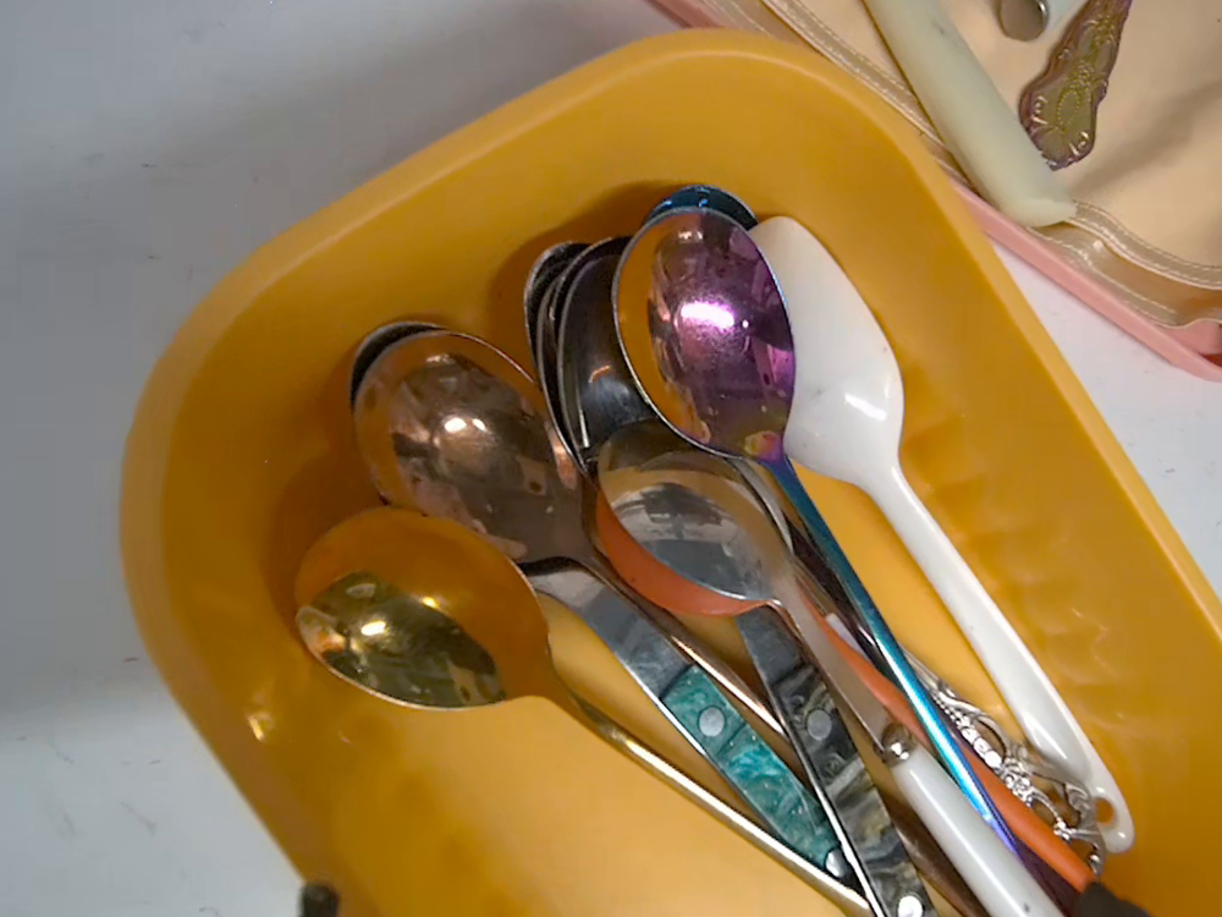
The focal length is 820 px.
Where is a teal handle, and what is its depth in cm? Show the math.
Pixel: (699, 707)
Edges: (674, 680), (845, 874)
Size in the image = √((845 - 674)² + (874 - 680)²) = 259 px
Real size ≈ 6.2 cm
Distance = focal length × real size / size in the image = 820 × 6.2 / 259 = 19.6 cm
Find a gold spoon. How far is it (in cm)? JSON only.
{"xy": [422, 620], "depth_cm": 16.2}
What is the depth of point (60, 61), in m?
0.19
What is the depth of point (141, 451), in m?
0.12
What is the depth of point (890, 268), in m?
0.19
